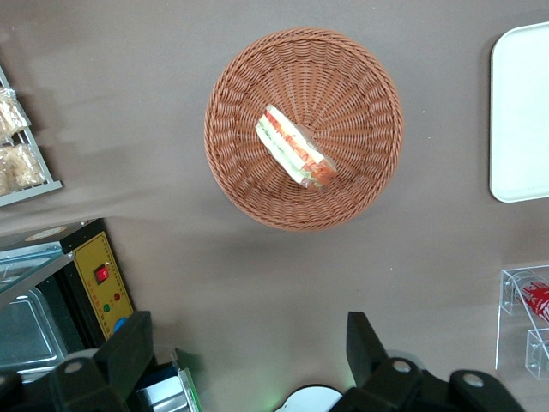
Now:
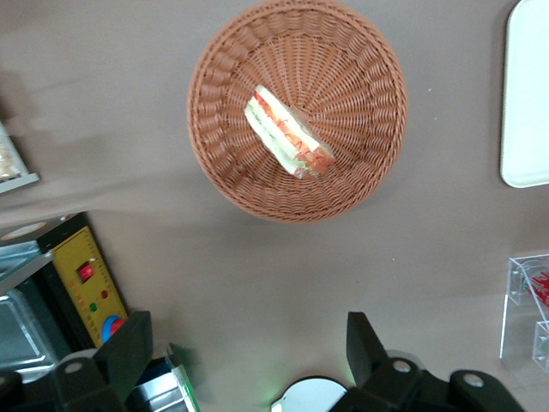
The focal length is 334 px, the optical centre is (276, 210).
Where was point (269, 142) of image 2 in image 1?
[278, 154]
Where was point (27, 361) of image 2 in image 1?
[40, 360]
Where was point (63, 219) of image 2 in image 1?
[82, 223]
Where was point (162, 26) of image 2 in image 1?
[184, 51]
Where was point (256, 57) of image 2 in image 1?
[267, 79]
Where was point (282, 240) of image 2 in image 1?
[287, 249]
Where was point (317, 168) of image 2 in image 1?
[321, 180]
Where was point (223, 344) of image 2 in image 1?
[227, 350]
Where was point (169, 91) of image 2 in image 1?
[187, 108]
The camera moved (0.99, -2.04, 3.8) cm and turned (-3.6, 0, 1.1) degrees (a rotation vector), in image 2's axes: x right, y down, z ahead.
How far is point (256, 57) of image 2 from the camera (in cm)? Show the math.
Match in image 1: (267, 79)
Lens distortion: small
With the camera's turn undone = (267, 79) rotated by (3.6, 0, -1.1) degrees = (264, 54)
Shift in x = 264 - 256 = 8 px, too small to triangulate
Estimated depth ≈ 46.0 cm
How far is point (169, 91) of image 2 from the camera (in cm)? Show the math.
Match in image 1: (187, 108)
Lens distortion: small
With the camera's turn undone = (187, 108) rotated by (3.6, 0, -1.1) degrees = (183, 86)
Shift in x = 183 - 169 = 14 px
Pixels from centre = 183 - 276 = -93 px
Depth = (focal length · move right - pixels from centre · move ahead) / shift = (334 · 0.99 - (-93) · 3.8) / 14 = (330.66 - (-353.4)) / 14 = 684.06 / 14 = 48.9 cm
